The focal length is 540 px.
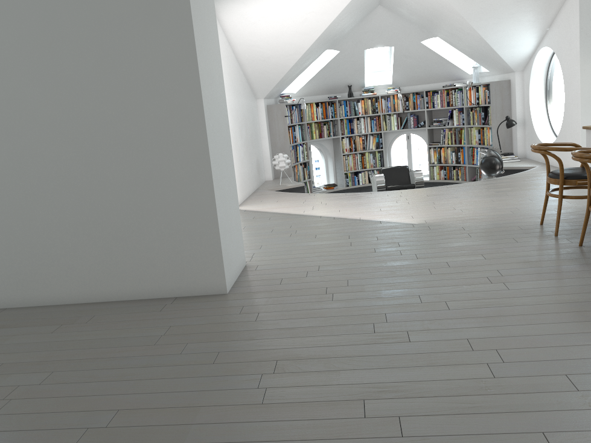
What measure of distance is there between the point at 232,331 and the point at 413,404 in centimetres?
125

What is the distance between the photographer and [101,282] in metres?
3.84

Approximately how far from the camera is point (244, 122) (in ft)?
26.9

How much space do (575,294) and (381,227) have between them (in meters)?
2.30

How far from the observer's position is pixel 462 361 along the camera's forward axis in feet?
8.17

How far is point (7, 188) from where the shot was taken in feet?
12.3

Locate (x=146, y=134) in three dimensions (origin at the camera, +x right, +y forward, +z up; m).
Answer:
(-1.00, 3.58, 0.59)

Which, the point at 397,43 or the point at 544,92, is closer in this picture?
the point at 544,92

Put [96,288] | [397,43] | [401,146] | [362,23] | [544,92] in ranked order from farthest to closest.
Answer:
[401,146], [397,43], [362,23], [544,92], [96,288]

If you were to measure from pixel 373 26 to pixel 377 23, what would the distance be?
0.34 feet

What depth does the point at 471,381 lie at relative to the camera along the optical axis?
2.31 m

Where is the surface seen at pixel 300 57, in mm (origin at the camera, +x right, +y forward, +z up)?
(83, 8157, 2526)

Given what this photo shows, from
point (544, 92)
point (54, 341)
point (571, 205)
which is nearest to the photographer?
point (54, 341)

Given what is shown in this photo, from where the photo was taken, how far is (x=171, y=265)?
3.76m

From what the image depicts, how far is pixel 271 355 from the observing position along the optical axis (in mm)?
2751

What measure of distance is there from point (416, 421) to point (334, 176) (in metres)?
9.83

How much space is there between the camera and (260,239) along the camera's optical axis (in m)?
5.28

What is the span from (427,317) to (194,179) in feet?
5.74

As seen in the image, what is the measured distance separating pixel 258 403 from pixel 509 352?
1187 millimetres

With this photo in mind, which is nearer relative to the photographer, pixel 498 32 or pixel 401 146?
pixel 498 32

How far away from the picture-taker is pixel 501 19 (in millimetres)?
7362

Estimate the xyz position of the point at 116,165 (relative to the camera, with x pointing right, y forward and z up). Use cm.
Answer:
(-122, 364, 39)

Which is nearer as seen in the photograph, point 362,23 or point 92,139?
point 92,139
